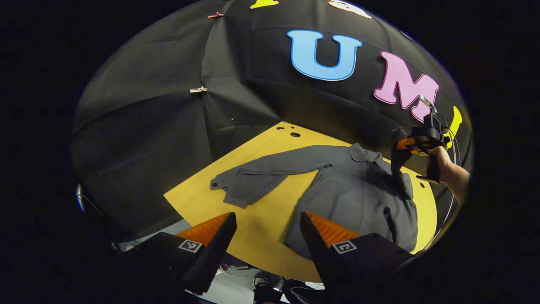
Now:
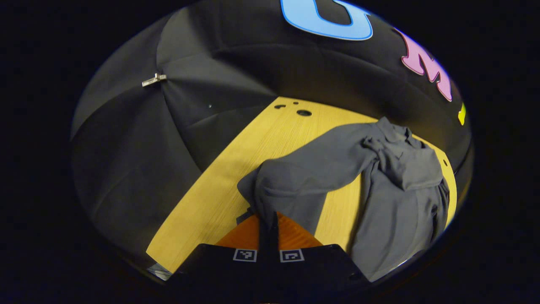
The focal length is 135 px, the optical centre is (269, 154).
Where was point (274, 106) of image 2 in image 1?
[276, 127]
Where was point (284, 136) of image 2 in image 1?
[275, 146]
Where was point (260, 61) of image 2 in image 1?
[273, 93]
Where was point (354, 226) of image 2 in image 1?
[299, 195]
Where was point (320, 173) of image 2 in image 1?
[287, 166]
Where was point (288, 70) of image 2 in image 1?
[290, 102]
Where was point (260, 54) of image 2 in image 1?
[274, 88]
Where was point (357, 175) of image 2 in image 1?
[315, 170]
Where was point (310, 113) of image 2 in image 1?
[300, 135]
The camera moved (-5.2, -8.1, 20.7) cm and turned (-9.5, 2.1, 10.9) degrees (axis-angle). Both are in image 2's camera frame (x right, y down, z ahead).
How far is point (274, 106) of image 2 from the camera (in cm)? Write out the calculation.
In image 1: (276, 127)
Lens distortion: too large to triangulate
Depth by eye ~ 49.8 cm
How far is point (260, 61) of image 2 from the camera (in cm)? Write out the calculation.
In image 1: (273, 93)
Lens distortion: too large to triangulate
Depth by eye ~ 39.3 cm
